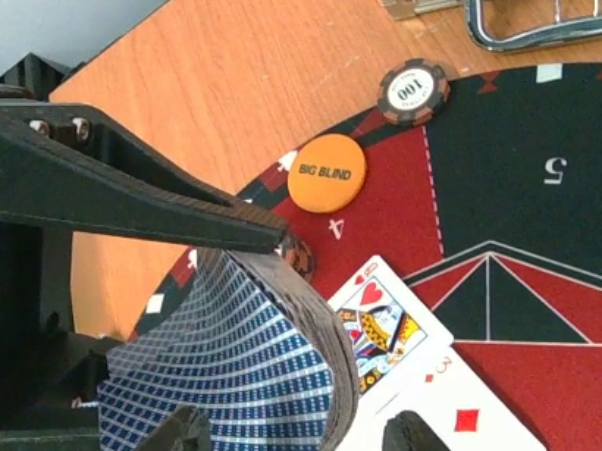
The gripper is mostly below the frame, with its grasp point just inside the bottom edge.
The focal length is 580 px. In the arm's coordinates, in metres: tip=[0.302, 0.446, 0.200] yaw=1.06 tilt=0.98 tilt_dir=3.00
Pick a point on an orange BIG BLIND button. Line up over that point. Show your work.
Orange BIG BLIND button: at (328, 171)
Where the gripper would land: (343, 437)
Gap right in the picture ≈ -0.076 m
Gap up in the picture ≈ 0.157 m
Picture right, in the arm's axes = (cos(yaw), sin(yaw)) = (cos(1.06), sin(1.06)) = (0.489, 0.872)
Picture up, in the arm's axes = (-sin(yaw), cos(yaw)) = (-0.872, 0.489)
Move = gap right · picture right + gap up · picture up = -0.076 · (0.489, 0.872) + 0.157 · (-0.872, 0.489) = (-0.174, 0.011) m
New position = tip + move = (0.302, 0.446) + (-0.174, 0.011) = (0.128, 0.457) m
Distance to move = √((-0.174)² + 0.011²) = 0.174 m
Lined up before the move (within 0.02 m)? 0.174 ≥ 0.02, so no
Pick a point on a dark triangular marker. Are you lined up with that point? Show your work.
Dark triangular marker: at (520, 318)
Where the gripper would land: (343, 437)
Gap right in the picture ≈ 0.015 m
Gap up in the picture ≈ 0.060 m
Picture right, in the arm's axes = (cos(yaw), sin(yaw)) = (cos(1.06), sin(1.06)) = (0.489, 0.872)
Picture up, in the arm's axes = (-sin(yaw), cos(yaw)) = (-0.872, 0.489)
Move = gap right · picture right + gap up · picture up = 0.015 · (0.489, 0.872) + 0.060 · (-0.872, 0.489) = (-0.045, 0.042) m
New position = tip + move = (0.302, 0.446) + (-0.045, 0.042) = (0.257, 0.488) m
Distance to move = √((-0.045)² + 0.042²) = 0.062 m
Lined up (within 0.02 m)? 0.062 ≥ 0.02, so no
